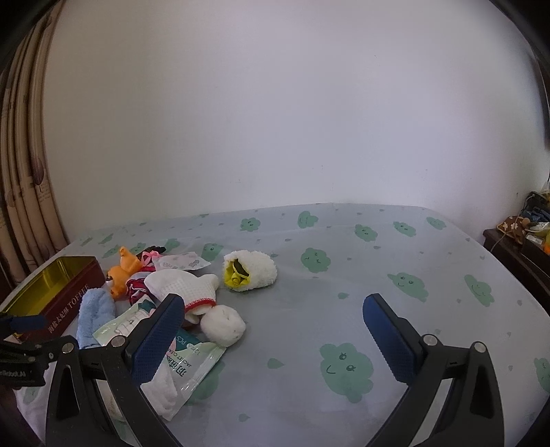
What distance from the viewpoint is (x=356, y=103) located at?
402 millimetres

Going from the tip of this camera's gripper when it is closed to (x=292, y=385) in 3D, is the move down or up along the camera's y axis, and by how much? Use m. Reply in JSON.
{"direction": "down", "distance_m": 0.088}

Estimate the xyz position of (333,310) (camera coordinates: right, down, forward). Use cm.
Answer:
(6.5, 8.4, 21.8)

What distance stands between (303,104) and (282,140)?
101mm

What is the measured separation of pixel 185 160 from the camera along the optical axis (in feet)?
1.618

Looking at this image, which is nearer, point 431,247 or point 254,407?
point 254,407

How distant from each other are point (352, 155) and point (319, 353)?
442mm

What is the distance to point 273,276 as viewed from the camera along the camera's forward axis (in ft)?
0.883

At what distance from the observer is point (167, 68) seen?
377mm

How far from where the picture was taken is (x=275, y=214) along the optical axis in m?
0.500

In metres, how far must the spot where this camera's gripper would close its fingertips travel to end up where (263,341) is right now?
0.093

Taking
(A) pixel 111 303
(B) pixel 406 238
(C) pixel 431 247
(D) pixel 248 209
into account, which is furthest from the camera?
(D) pixel 248 209

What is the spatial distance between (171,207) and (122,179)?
0.206m

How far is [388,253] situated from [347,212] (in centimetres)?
18.2

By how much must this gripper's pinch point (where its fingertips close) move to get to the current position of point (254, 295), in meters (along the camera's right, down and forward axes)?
(-0.027, 0.040, 0.127)

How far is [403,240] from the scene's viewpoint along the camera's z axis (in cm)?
33.4

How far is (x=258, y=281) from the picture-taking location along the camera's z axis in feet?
0.821

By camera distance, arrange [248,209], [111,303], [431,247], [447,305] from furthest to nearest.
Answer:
[248,209], [431,247], [111,303], [447,305]

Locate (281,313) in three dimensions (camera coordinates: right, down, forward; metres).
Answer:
(0.007, 0.088, 0.224)

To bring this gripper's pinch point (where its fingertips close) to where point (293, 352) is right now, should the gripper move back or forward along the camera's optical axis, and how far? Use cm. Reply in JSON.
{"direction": "forward", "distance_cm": 4.5}

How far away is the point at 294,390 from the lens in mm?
138

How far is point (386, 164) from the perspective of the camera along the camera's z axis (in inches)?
18.08

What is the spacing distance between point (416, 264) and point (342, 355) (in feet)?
0.642

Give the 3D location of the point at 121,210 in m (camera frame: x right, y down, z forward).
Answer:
(-0.509, -0.079, 0.568)

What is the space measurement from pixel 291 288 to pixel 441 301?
7.74 inches

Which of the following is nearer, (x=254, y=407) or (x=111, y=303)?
(x=254, y=407)

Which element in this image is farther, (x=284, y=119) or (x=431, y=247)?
(x=284, y=119)
